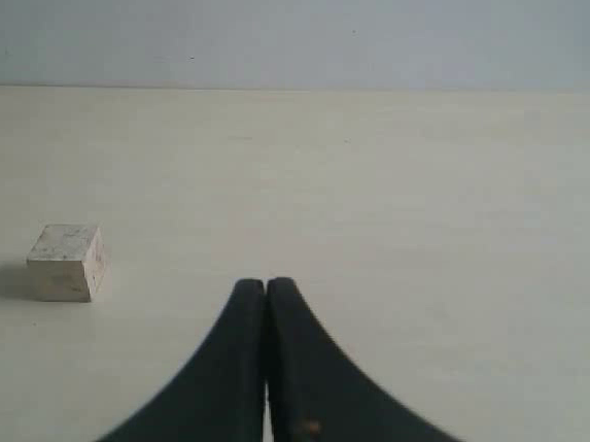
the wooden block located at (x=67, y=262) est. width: 6 cm
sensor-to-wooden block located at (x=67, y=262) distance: 34 cm
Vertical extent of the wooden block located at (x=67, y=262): 4 cm
